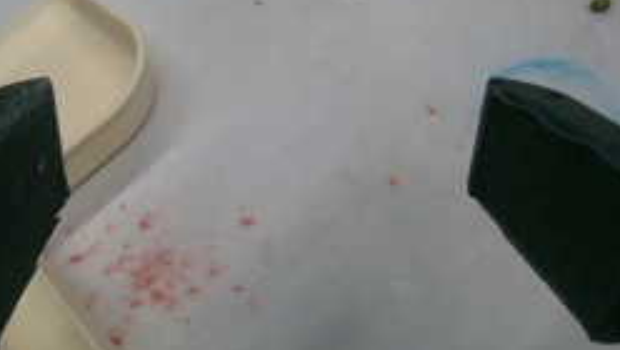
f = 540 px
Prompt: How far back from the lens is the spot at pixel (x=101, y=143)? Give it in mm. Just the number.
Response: 174

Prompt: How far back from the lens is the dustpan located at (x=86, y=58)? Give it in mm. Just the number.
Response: 209

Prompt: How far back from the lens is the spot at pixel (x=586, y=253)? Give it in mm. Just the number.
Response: 83

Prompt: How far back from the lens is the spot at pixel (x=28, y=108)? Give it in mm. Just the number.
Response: 86

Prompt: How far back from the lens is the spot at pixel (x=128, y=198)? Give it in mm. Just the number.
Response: 175

